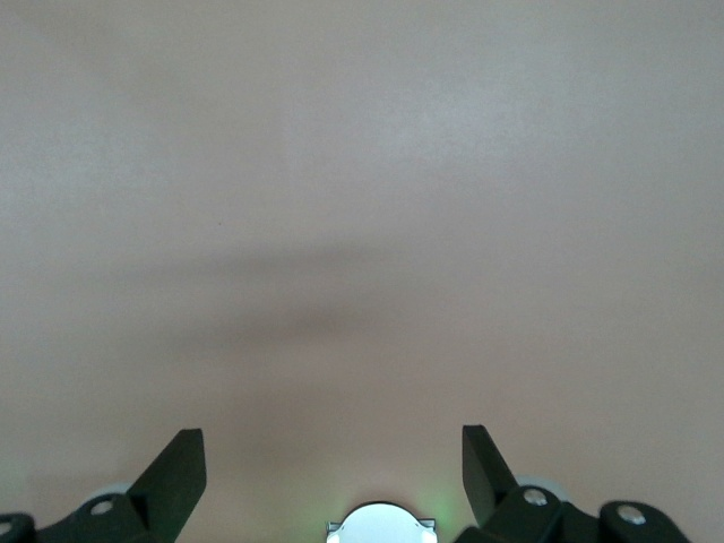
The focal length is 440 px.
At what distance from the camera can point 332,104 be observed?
0.600 meters

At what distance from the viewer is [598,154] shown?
0.599 meters

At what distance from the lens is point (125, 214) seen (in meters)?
0.646

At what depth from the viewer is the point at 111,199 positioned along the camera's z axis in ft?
2.106

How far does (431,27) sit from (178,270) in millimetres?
498

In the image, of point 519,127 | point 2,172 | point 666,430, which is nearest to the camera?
point 519,127

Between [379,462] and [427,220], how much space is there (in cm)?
40.2

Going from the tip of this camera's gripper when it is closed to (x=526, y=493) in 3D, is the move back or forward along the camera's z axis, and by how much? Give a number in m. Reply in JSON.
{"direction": "back", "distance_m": 0.059}

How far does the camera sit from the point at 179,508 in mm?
129

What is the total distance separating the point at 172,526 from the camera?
12.2cm

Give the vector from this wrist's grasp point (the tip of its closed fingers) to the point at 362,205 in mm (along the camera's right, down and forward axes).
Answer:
(8, -157, 464)

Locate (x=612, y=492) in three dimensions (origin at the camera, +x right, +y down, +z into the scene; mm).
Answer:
(406, 360, 710)

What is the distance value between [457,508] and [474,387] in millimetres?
224

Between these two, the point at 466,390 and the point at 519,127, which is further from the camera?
the point at 466,390

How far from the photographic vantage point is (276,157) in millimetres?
619

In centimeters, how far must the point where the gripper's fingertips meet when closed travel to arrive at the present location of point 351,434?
58.2

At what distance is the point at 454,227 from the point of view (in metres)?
0.629

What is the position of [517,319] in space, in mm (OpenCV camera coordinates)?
(229, 69, 655)

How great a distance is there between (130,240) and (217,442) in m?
0.355

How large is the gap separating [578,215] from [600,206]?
0.103 feet

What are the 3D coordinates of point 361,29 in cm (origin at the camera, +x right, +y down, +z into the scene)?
(-0.4, -32.3, 57.7)

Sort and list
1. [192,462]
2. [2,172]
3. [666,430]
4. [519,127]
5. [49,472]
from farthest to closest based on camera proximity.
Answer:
[49,472] > [666,430] > [2,172] > [519,127] > [192,462]

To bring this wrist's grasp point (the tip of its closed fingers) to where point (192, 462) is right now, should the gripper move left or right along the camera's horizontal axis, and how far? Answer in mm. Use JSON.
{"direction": "left", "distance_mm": 45}

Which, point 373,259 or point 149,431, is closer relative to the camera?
point 373,259

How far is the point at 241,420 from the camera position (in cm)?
71.2

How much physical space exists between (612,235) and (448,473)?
1.477 feet
